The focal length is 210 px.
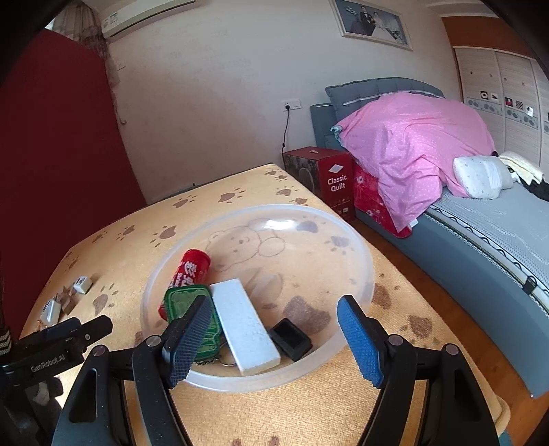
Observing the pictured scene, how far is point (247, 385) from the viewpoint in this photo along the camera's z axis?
3.99 inches

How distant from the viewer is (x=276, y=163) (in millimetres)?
1680

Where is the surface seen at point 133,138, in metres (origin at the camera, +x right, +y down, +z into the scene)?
(-1.117, -0.816, 1.240)

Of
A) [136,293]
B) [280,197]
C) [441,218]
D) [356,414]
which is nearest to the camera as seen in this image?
[356,414]

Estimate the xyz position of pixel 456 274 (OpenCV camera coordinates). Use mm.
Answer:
(847, 150, 714)

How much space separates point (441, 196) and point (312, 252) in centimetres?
100.3

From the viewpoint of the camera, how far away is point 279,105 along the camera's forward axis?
145.0 centimetres

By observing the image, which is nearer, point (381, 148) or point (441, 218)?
point (441, 218)

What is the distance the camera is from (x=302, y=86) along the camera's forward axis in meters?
1.405

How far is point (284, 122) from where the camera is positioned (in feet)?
5.035

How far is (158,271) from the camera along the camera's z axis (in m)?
0.213

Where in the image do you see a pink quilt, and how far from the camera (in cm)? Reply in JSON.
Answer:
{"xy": [412, 148], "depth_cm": 79.6}

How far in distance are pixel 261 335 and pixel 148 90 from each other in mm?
1835

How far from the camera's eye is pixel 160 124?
1.265 m

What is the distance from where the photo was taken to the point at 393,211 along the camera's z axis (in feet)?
3.397

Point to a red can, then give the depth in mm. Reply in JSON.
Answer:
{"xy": [192, 271], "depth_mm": 210}

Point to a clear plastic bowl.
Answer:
(357,254)

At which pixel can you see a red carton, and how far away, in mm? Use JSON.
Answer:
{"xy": [329, 178], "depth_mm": 1289}

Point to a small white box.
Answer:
[50,310]

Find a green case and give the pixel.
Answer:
(185,302)

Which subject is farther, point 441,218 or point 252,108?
point 252,108

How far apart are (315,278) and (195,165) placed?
1613 mm

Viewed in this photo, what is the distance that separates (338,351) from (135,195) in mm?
1659
